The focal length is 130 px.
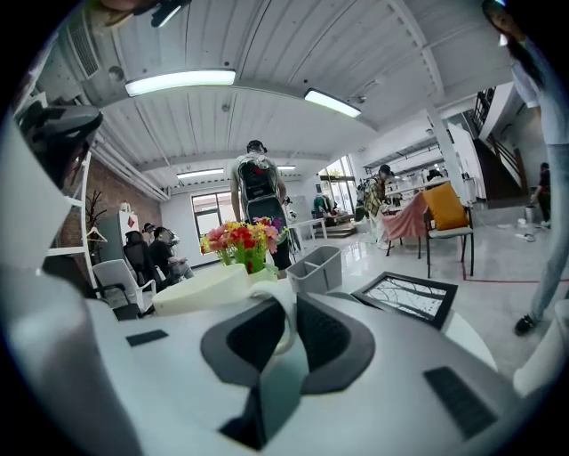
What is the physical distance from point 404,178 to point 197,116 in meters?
4.240

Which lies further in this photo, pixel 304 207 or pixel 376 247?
pixel 304 207

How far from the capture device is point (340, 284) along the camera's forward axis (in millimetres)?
305

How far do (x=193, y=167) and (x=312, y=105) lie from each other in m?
3.336

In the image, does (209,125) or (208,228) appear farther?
(208,228)

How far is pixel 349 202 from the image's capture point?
5.858 metres

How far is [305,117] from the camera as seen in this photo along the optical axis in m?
2.311

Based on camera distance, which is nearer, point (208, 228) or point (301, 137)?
point (301, 137)

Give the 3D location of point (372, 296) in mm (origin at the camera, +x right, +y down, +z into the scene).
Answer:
(158, 133, 213)

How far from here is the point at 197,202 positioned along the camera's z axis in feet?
14.081

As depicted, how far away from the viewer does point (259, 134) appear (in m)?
2.618

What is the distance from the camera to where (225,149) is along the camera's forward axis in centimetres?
278.3

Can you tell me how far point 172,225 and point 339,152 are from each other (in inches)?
246.33

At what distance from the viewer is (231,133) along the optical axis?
231.7 cm

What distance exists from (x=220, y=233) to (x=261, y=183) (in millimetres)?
1054

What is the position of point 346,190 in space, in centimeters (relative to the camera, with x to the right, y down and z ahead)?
(264.7, -168.9, 580.0)

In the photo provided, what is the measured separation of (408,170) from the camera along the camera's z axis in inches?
85.58
